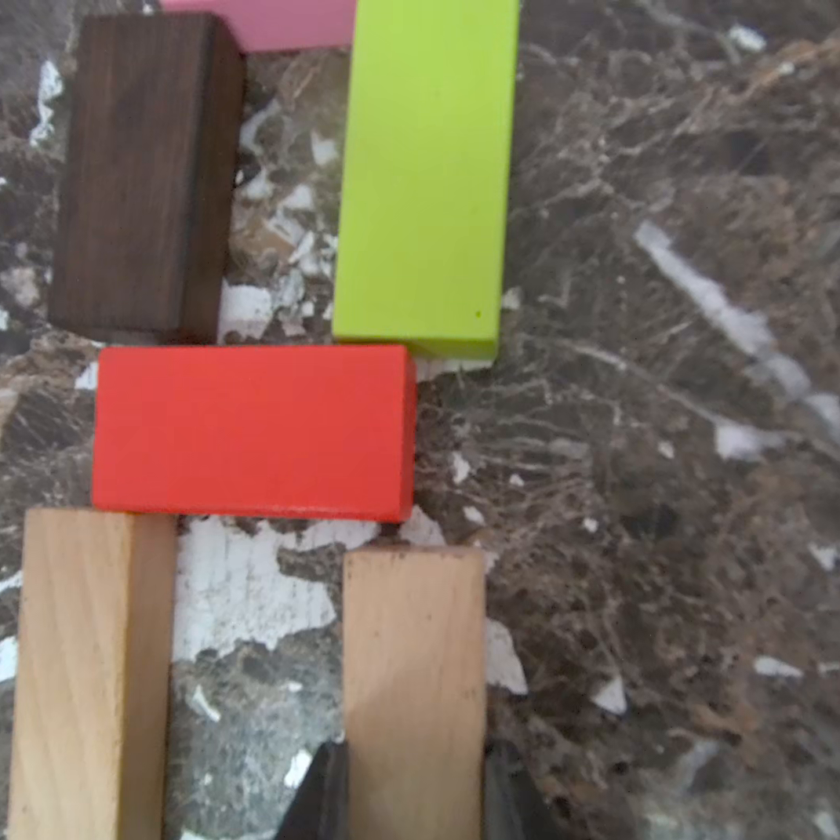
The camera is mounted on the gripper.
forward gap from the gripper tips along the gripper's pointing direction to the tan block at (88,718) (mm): 8
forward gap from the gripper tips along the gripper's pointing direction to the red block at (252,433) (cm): 3
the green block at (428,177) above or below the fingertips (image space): above
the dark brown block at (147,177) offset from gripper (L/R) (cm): 5 left
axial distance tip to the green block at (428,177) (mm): 44
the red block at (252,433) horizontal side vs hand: left
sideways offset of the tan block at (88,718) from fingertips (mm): 63 left
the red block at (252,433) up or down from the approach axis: up
